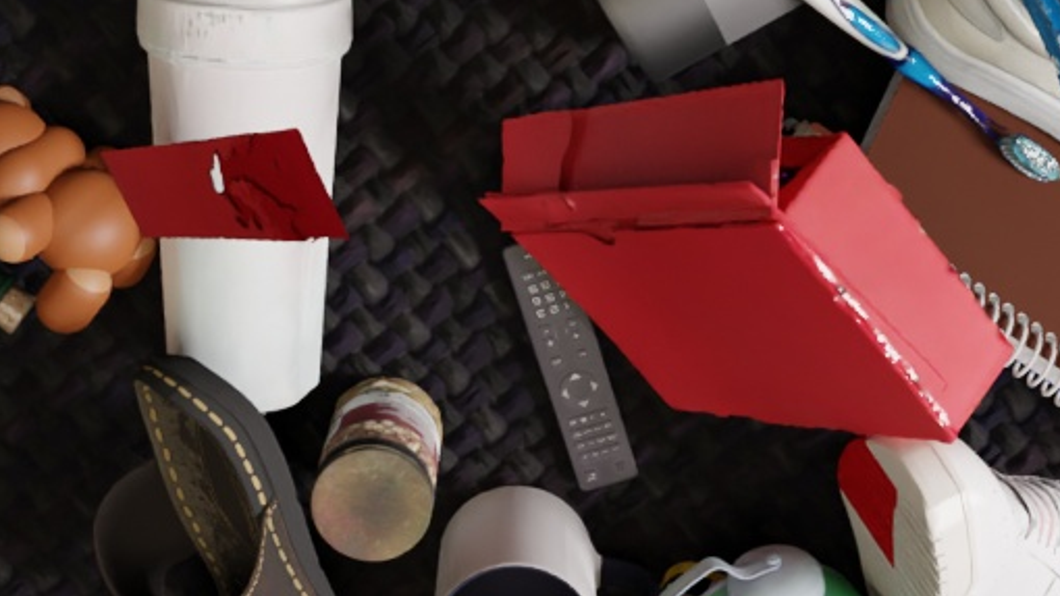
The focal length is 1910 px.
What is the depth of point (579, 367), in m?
0.938
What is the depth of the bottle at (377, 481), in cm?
91.2
